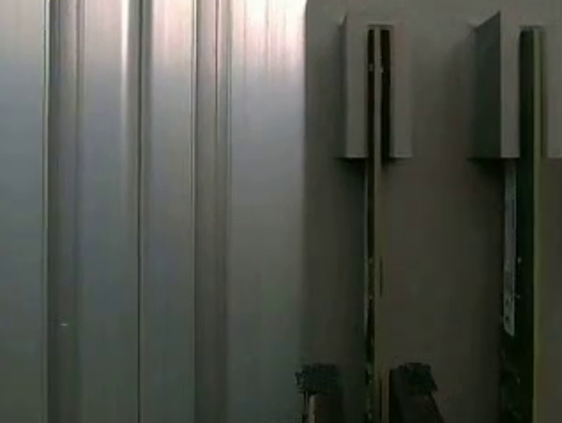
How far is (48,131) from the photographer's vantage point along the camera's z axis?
191 mm

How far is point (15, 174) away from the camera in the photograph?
0.19 m

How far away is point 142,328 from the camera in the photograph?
0.636 feet

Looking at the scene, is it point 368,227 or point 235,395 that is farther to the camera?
point 235,395

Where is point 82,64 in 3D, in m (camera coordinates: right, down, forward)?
(-0.054, -0.040, 0.190)

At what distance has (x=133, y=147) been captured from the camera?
191mm

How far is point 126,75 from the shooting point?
18.9 cm

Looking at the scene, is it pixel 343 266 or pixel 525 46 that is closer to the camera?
pixel 525 46

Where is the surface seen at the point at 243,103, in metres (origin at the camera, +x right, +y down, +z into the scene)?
(-0.010, -0.029, 0.188)

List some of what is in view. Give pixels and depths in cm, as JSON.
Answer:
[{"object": "ram", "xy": [377, 232], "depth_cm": 15.3}, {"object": "slotted aluminium table", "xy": [110, 161], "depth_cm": 19.1}, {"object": "grey holder", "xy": [448, 285], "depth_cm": 18.4}]

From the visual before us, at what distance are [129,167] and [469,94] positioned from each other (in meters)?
0.09

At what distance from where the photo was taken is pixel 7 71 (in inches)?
7.45

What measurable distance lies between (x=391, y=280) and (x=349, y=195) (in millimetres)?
25

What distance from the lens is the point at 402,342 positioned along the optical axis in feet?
0.61

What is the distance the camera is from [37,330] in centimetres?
19.4

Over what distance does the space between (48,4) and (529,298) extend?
0.15 metres

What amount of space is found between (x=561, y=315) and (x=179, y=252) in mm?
104
